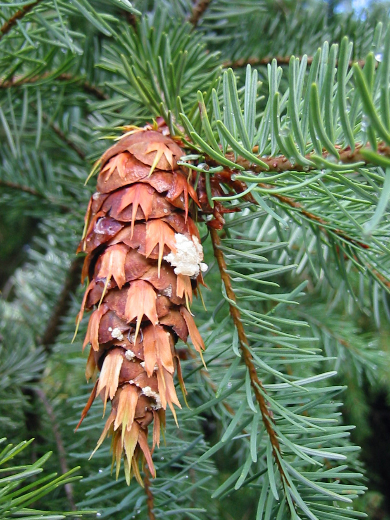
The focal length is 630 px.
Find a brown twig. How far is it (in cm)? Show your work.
Pixel: (245, 352)
Edge pixels: (210, 230), (285, 481)
Span in pixels = √((285 - 210)² + (481 - 230)²) = 262 px
Actual span ≈ 6.5 cm
Distance = focal length · actual span / span in pixels = 630 · 6.5 / 262 = 15.6 cm
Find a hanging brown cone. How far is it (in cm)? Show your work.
Pixel: (140, 287)
Edge pixels: (129, 480), (148, 129)
Span in pixels = √((148 - 129)² + (480 - 129)²) = 352 px
Actual span ≈ 8.3 cm
Distance = focal length · actual span / span in pixels = 630 · 8.3 / 352 = 14.9 cm
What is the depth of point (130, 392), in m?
0.144
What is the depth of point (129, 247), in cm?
15.0
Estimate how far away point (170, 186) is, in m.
0.153
